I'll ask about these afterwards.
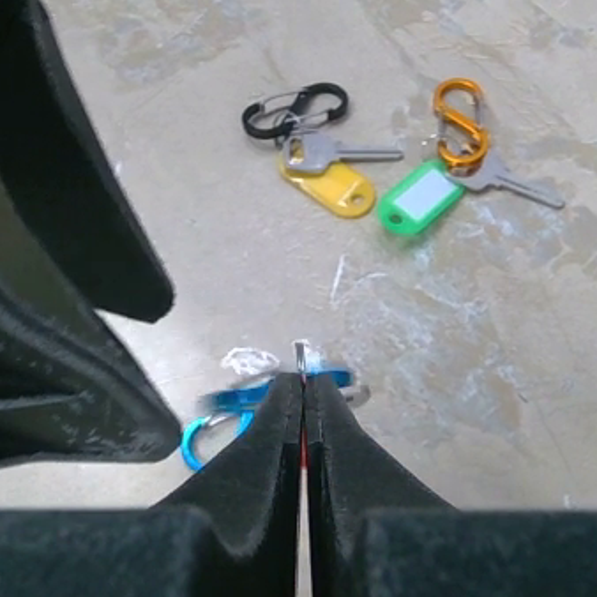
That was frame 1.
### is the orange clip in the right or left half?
Right

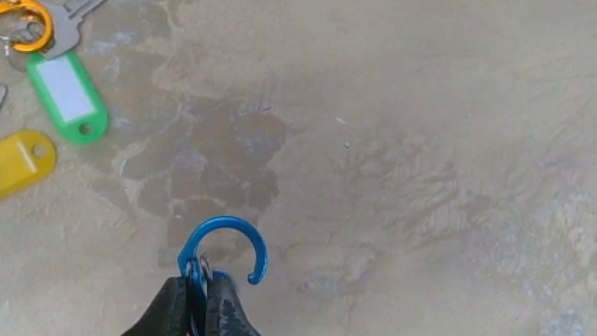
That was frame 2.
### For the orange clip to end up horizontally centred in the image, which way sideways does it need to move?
Right

